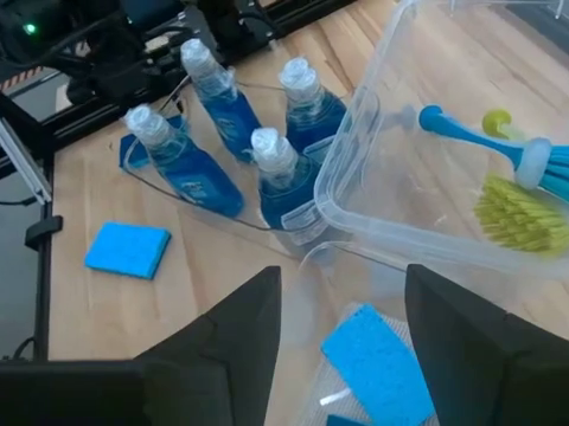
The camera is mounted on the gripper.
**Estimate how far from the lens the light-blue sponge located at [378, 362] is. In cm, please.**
The camera sees the light-blue sponge located at [378, 362] at a depth of 32.8 cm.

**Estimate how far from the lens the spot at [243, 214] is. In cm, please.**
The camera sees the spot at [243, 214] at a depth of 48.2 cm.

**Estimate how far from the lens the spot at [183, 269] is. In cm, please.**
The camera sees the spot at [183, 269] at a depth of 47.1 cm.

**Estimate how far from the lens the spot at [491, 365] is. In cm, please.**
The camera sees the spot at [491, 365] at a depth of 6.2 cm.

